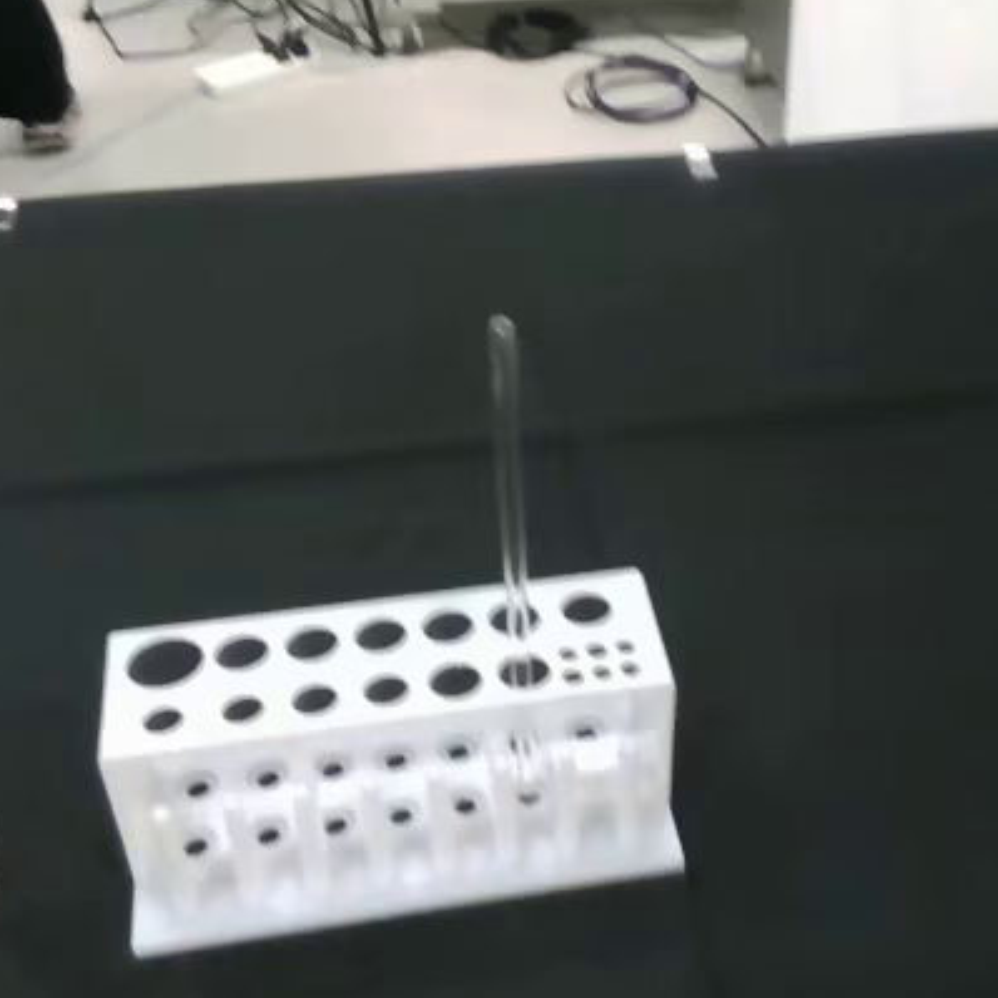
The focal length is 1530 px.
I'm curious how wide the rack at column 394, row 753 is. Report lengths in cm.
13.3 cm
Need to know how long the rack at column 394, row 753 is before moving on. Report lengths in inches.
9.1 in
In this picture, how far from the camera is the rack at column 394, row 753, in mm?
648 mm
